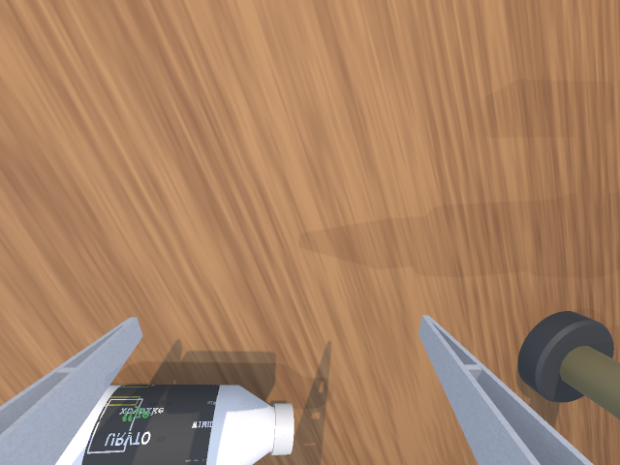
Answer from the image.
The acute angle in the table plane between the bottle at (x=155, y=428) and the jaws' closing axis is 9 deg.
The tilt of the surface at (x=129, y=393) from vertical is 9 deg.
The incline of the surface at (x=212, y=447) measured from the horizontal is 32 deg.
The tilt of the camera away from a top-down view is 16 deg.
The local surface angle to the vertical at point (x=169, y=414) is 23 deg.
